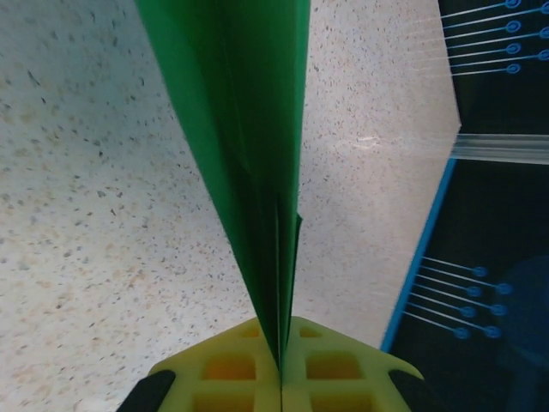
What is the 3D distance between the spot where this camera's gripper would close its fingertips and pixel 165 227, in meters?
0.138

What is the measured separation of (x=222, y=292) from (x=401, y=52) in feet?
1.177

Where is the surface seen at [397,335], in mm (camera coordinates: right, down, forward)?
(214, 221, 587)

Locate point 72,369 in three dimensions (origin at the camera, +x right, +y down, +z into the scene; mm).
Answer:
(-111, 87, 181)

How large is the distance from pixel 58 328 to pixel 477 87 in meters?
0.669

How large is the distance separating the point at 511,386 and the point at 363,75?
0.482m

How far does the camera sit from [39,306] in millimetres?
164

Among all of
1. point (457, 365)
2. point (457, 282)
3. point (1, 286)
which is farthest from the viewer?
point (457, 282)

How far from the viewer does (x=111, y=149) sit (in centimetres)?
17.8

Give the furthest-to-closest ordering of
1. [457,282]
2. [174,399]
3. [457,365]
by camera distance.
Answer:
[457,282] → [457,365] → [174,399]

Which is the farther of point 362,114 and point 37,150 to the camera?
point 362,114

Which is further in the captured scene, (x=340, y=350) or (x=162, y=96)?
(x=162, y=96)

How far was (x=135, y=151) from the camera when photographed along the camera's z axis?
188 mm

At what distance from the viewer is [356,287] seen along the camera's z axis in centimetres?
42.7

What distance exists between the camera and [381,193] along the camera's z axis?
1.428 ft

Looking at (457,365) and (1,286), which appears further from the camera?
(457,365)

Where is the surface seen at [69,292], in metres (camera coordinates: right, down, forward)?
(-0.108, 0.043, 0.174)

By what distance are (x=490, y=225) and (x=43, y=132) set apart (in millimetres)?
674

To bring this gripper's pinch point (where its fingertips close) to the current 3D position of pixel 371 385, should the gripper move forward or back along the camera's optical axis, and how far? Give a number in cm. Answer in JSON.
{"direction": "back", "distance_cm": 3.4}

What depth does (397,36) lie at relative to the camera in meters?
0.397

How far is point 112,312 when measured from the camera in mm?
193

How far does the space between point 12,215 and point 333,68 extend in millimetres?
273

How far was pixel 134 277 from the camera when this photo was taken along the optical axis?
0.655 ft

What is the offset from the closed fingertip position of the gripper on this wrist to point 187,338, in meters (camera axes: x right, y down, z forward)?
(-0.064, 0.057, 0.144)

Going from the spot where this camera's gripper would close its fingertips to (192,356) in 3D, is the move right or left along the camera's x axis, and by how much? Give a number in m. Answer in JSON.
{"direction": "left", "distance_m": 0.019}

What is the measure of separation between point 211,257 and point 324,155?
0.153 m

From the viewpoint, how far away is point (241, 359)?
71 mm
